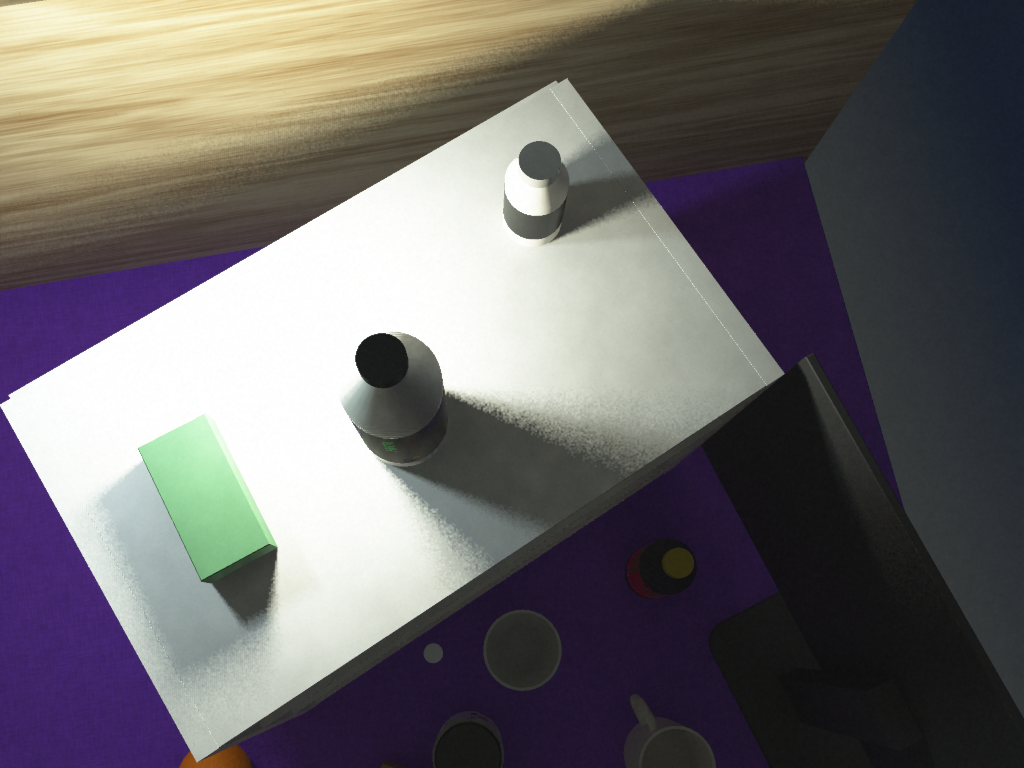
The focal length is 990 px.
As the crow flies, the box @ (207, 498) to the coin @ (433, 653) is 50.4cm.
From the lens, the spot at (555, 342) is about 76.7cm away.
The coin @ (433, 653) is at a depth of 113.3cm.
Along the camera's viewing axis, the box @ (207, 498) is 70.1cm out.
